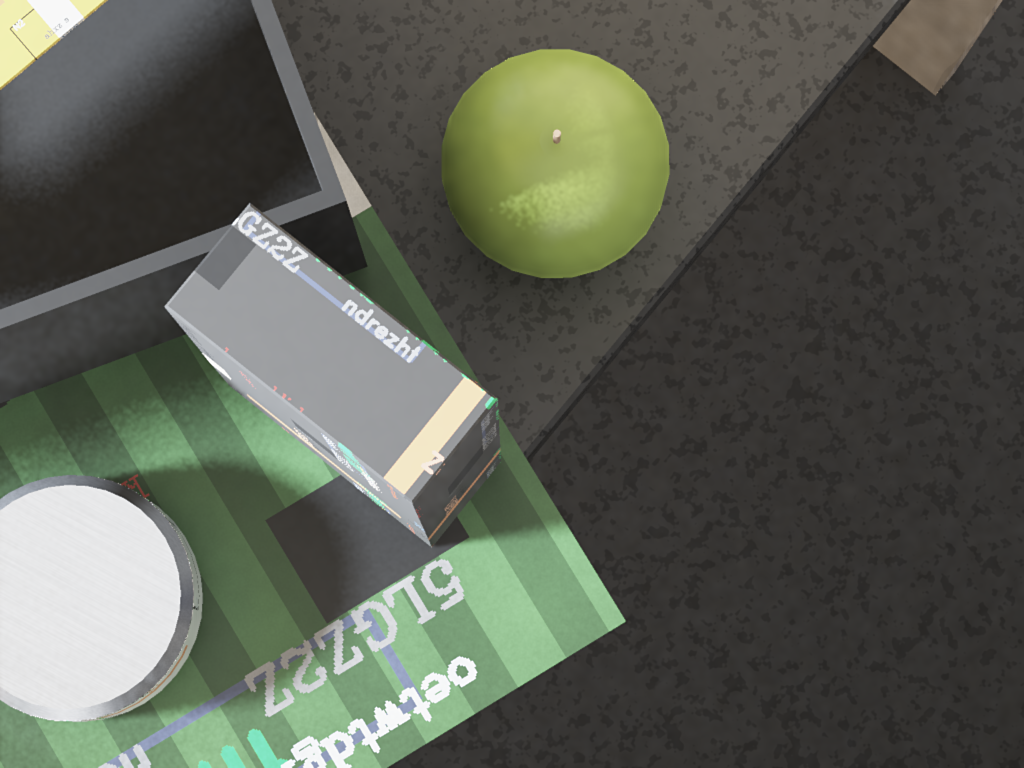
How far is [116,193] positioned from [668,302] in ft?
2.409

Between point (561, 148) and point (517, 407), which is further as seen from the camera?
point (517, 407)

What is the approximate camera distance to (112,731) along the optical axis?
0.937m

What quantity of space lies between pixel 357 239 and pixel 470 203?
4.1 cm

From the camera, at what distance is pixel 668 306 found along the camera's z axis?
1652 millimetres

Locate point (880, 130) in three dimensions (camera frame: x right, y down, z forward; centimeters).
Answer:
(23.3, -16.0, 166.7)

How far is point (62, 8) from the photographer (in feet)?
2.856

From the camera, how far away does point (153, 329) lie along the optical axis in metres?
0.925

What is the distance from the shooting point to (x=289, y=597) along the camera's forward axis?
94.3 cm

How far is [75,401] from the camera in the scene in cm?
95.2

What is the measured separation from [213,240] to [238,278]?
6.5cm

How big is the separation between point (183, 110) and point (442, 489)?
21.9 cm

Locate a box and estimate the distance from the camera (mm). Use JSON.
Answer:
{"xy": [341, 374], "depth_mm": 772}

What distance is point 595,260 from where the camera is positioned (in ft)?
2.991

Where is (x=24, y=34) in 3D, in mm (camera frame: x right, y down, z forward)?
(-161, -115, 869)

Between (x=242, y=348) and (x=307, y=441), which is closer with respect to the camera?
(x=242, y=348)

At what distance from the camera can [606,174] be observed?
892 mm

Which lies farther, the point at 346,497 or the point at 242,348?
the point at 346,497
